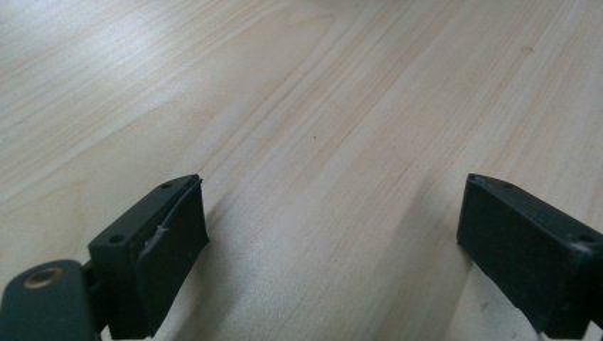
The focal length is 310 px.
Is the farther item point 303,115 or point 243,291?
point 303,115

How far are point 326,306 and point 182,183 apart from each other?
0.054 m

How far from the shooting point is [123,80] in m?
0.135

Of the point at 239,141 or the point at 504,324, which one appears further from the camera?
the point at 239,141

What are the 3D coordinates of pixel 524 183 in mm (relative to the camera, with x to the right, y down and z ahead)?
(79, 5, 109)

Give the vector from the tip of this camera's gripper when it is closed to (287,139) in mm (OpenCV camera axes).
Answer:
(-15, -19, 6)

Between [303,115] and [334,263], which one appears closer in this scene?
[334,263]

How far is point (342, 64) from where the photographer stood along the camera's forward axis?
0.139m

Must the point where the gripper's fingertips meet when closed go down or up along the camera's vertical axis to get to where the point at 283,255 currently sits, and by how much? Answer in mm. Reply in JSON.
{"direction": "down", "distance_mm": 19}

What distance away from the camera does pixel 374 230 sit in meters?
0.102

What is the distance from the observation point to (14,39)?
0.148 metres

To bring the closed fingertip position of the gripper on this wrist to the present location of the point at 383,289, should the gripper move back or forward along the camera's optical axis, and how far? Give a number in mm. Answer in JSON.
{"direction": "back", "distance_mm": 20}

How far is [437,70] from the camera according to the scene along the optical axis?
13.8 centimetres

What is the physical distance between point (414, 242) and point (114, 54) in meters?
0.153

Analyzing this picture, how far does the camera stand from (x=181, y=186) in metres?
0.081

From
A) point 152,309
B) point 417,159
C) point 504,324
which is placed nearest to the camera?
point 152,309

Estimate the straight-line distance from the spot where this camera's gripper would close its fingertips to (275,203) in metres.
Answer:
0.020

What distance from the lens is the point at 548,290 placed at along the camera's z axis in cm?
6.2

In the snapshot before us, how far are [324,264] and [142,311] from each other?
0.172ft

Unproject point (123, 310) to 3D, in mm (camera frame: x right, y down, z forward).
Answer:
(-37, 29, 62)

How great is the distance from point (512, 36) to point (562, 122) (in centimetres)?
5.3

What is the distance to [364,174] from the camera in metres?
0.112

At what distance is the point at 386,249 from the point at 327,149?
42 millimetres

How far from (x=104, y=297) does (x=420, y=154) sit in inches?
4.14

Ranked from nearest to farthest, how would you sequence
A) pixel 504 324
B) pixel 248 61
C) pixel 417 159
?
pixel 504 324
pixel 417 159
pixel 248 61

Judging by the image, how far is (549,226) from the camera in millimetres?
63

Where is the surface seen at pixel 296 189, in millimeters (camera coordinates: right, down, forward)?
(-2, 7, 109)
